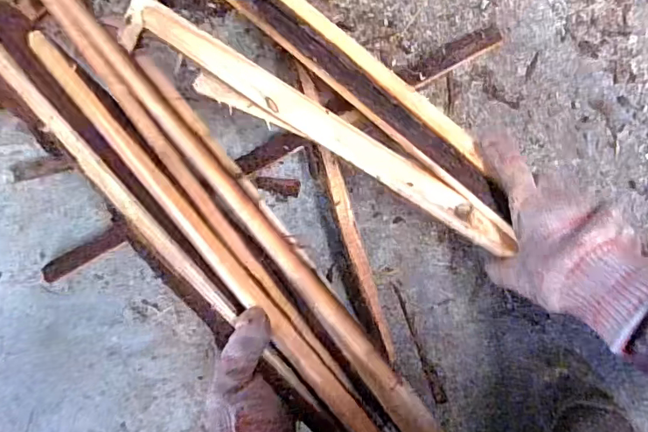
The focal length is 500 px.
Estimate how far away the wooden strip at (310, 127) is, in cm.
39.4
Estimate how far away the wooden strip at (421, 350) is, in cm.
44.2
